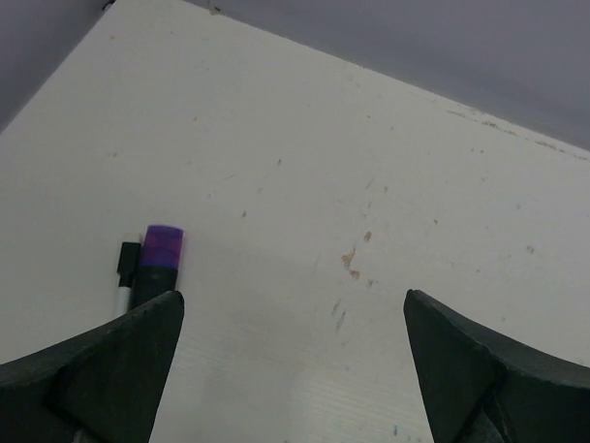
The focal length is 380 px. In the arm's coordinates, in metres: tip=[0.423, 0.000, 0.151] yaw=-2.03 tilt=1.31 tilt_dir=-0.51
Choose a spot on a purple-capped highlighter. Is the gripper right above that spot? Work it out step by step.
Purple-capped highlighter: pixel (160, 254)
Spot straight below the gripper: (265, 353)
Offset right in the image ≈ -0.079 m
Offset up in the image ≈ 0.063 m
Image right, in the arm's axes = (cos(yaw), sin(yaw)) = (cos(-2.03), sin(-2.03)) = (-0.443, -0.896)
Image up, in the arm's axes = (-sin(yaw), cos(yaw)) = (0.896, -0.443)
Move = offset right * image right + offset up * image up = -0.079 * (-0.443, -0.896) + 0.063 * (0.896, -0.443) = (0.091, 0.043) m
Target = tip + move = (0.423, 0.000) + (0.091, 0.043) = (0.514, 0.043) m
Distance to move = sqrt(0.091^2 + 0.043^2) = 0.101 m
Lined up (within 0.02 m)? 0.101 >= 0.02, so no
